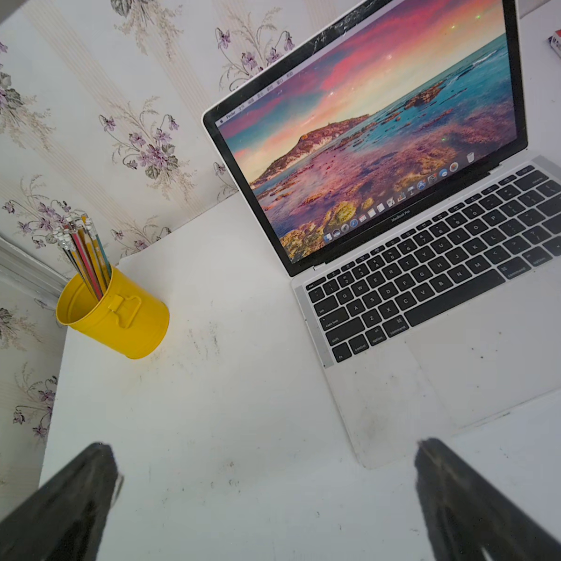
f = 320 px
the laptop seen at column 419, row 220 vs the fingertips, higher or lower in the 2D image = higher
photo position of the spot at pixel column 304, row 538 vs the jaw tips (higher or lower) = lower
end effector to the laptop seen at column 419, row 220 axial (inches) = 11
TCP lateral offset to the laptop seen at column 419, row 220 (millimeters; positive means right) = 176
